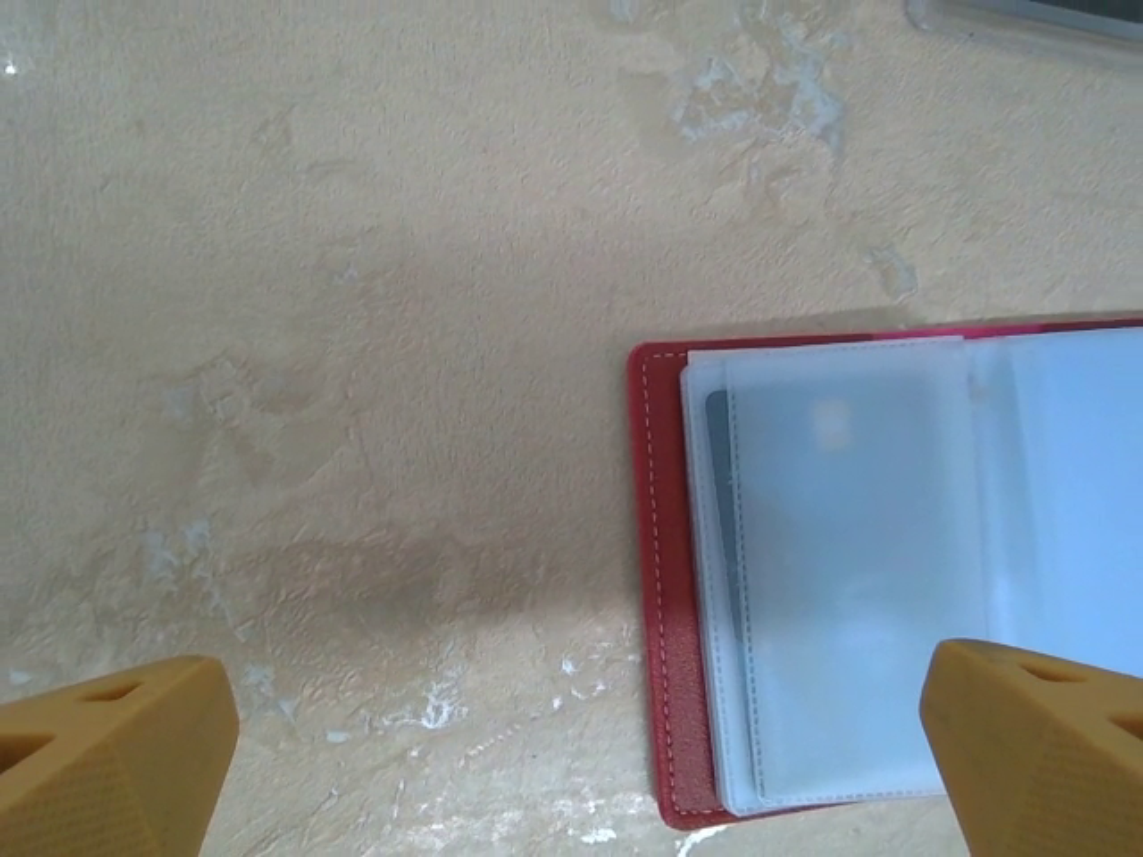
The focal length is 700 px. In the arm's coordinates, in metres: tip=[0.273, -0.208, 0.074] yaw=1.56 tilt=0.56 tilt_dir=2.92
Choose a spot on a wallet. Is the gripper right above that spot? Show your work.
Wallet: at (863, 499)
Spot straight below the gripper: (534, 603)
Offset right in the picture ≈ 0.071 m
Offset up in the picture ≈ 0.023 m
Picture right, in the arm's axes = (cos(yaw), sin(yaw)) = (cos(1.56), sin(1.56)) = (0.011, 1.000)
Picture up, in the arm's axes = (-sin(yaw), cos(yaw)) = (-1.000, 0.011)
Move = offset right · picture right + offset up · picture up = 0.071 · (0.011, 1.000) + 0.023 · (-1.000, 0.011) = (-0.022, 0.071) m
Goal = tip + move = (0.273, -0.208) + (-0.022, 0.071) = (0.251, -0.137) m
Distance to move = √((-0.022)² + 0.071²) = 0.074 m
Lined up (within 0.02 m)? 0.074 ≥ 0.02, so no
